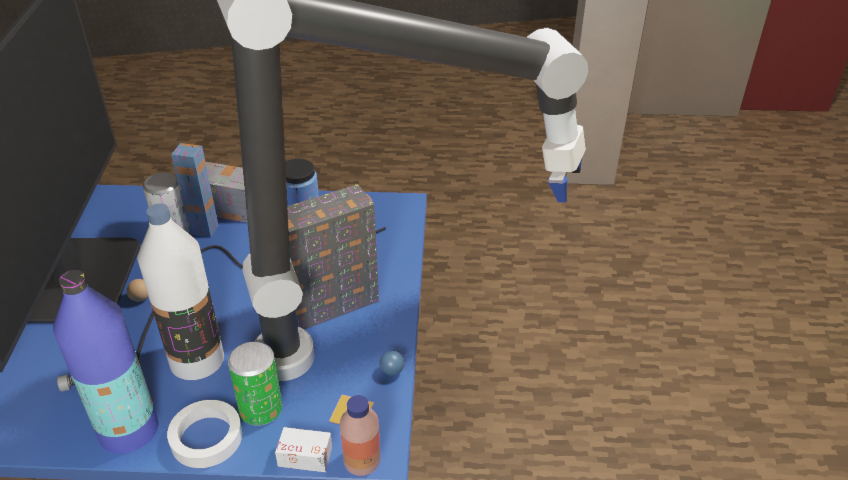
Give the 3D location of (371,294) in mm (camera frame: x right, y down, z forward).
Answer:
(-91, 95, 1428)

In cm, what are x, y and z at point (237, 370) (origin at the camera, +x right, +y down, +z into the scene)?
(-26.6, 18.6, 116.9)

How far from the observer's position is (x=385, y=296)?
1459 millimetres

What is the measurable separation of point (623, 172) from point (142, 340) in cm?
198.7

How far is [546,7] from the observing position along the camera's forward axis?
3.826 meters

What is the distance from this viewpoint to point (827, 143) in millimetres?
3060

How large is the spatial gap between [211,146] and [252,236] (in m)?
1.996

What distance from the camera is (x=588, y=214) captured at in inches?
107.59

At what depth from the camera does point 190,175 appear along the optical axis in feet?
4.890

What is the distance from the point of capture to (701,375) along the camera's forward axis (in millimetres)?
2202

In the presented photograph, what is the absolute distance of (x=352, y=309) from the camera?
1.426 m

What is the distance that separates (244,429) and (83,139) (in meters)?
0.635

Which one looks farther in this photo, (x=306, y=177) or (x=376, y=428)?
(x=306, y=177)

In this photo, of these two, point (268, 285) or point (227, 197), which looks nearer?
point (268, 285)

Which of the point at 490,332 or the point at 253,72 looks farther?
the point at 490,332

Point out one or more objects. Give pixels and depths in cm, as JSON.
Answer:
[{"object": "box", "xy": [334, 254], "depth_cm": 132.9}]

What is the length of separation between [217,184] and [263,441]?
0.561 meters

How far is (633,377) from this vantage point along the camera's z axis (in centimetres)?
219.7
